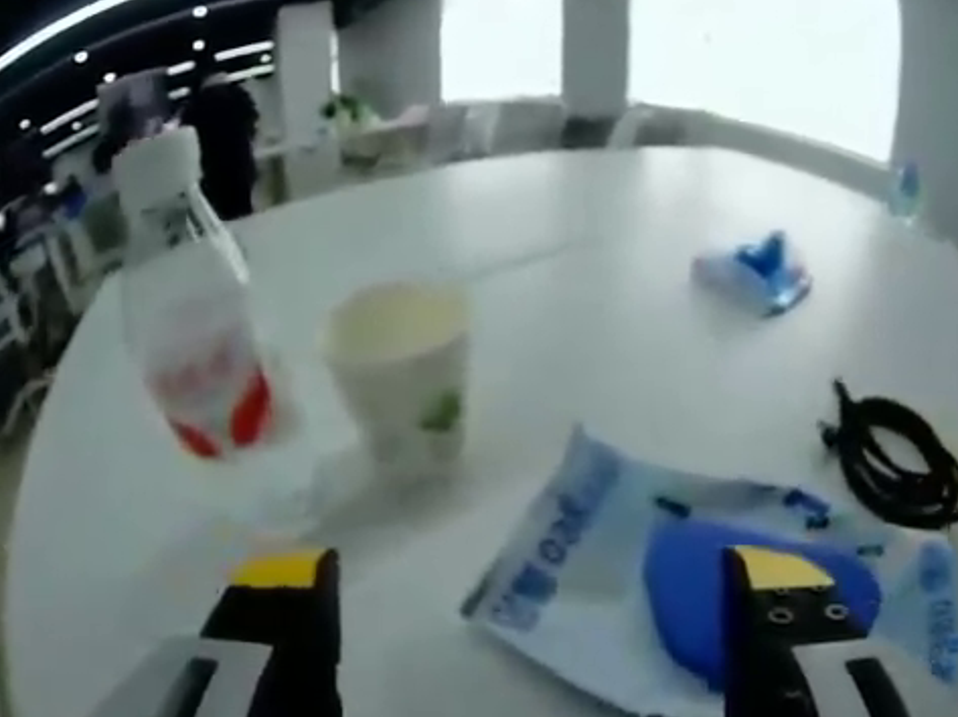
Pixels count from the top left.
Along its longest axis, how long is the paper cup seen at column 395, row 341 (metres)? Leave out the unit. 0.094
